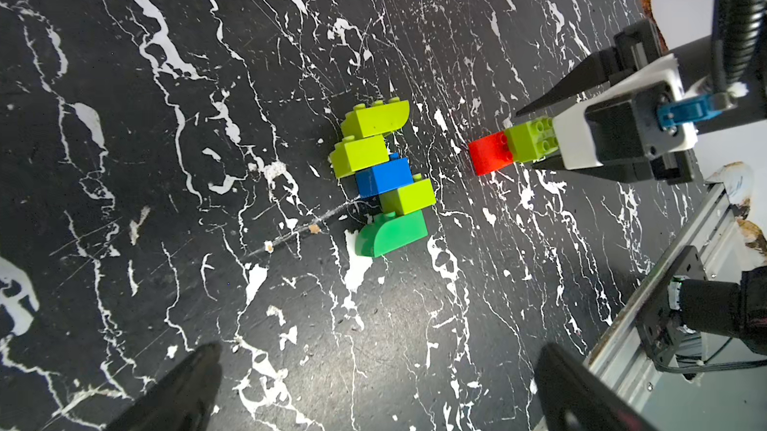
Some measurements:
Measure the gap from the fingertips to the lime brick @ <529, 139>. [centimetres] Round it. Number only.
23
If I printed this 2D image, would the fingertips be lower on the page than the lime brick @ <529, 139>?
yes
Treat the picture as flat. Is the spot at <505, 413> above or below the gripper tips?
below
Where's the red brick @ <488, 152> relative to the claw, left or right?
right
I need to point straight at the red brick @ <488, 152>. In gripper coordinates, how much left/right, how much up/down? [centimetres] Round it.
10 right, 3 down
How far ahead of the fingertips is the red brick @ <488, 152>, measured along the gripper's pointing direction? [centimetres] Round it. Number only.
22
